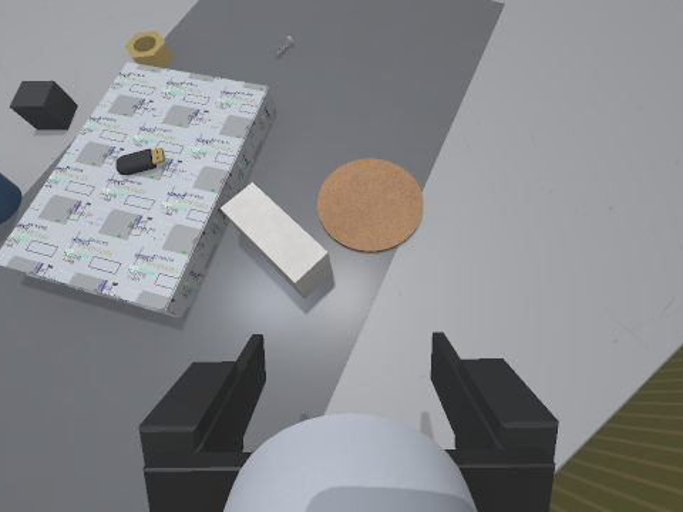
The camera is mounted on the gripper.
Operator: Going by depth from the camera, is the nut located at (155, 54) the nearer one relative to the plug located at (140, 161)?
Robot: No.
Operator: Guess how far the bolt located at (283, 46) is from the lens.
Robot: 15.4 inches.
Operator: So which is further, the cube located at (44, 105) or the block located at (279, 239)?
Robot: The cube.
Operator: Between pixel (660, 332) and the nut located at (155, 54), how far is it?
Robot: 20.9 inches.
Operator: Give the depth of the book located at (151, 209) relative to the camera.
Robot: 11.5 inches.
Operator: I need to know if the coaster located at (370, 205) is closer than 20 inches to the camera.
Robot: Yes.
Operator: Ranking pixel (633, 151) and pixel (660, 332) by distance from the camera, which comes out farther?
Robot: Pixel (633, 151).
